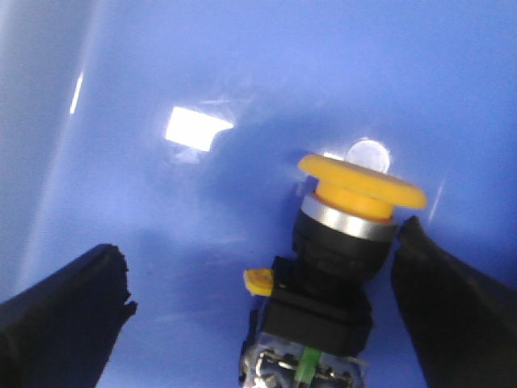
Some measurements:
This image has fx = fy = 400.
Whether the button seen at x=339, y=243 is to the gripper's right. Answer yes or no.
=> Yes
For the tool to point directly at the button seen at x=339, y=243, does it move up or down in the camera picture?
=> Up
